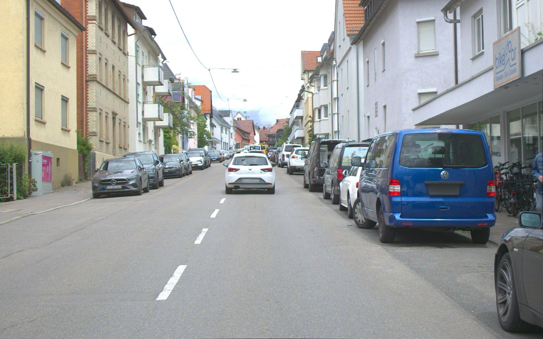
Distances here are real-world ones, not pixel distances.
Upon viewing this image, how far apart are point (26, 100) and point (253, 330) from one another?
97.7ft

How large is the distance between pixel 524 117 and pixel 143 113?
47604 mm

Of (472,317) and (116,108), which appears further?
(116,108)

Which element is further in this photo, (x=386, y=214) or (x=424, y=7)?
(x=424, y=7)

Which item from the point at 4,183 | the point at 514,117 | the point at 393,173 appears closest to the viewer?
the point at 393,173

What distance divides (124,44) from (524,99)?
41215mm

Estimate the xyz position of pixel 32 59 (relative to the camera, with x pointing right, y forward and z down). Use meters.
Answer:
(-8.90, 36.40, -3.99)

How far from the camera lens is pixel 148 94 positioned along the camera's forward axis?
73.3 meters

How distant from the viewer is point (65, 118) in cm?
4207

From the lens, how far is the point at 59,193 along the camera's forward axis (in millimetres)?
38209

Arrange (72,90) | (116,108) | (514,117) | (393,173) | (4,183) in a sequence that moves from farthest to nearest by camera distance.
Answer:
(116,108) > (72,90) > (4,183) > (514,117) > (393,173)

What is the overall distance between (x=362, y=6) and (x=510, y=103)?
39265 mm

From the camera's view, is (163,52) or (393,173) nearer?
(393,173)

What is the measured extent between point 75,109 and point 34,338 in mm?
37877

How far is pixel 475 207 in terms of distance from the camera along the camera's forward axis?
15724mm

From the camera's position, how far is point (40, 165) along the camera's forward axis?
120ft

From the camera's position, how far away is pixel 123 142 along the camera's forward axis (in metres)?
59.7

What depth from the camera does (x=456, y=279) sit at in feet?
39.0

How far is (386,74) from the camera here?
1899 inches

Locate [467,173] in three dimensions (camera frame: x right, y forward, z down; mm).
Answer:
(3210, 15715, 127)

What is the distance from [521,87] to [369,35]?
30650 millimetres

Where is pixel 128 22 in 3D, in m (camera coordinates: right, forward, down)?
(-9.07, 62.29, -9.20)

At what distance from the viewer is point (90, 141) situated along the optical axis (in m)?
49.3
